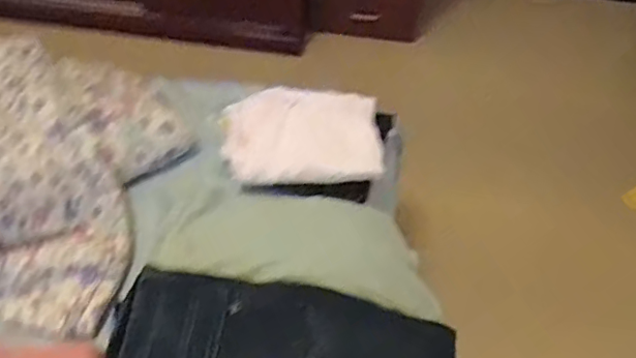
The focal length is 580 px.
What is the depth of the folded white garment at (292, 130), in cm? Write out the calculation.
Edge pixels: (220, 149), (383, 144)
True size: about 29.0 cm
Size in pixels = sqrt((383 - 220)^2 + (149 - 144)^2) = 163 px
Depth = focal length * true size / size in pixels = 580 * 29.0 / 163 = 103.2 cm
